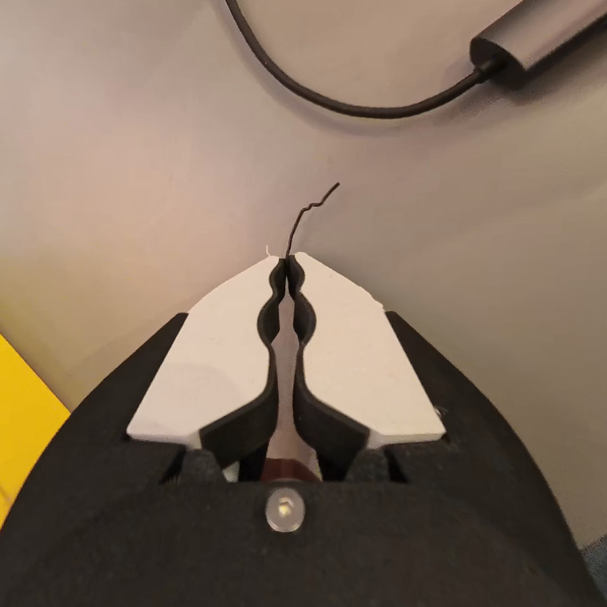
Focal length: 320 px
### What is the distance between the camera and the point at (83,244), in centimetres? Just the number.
16.8

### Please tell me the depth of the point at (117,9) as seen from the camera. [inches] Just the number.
5.9

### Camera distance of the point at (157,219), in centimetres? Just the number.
16.0

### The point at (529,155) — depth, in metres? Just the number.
0.133

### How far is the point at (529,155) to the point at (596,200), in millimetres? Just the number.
30

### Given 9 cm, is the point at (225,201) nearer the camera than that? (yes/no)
No.

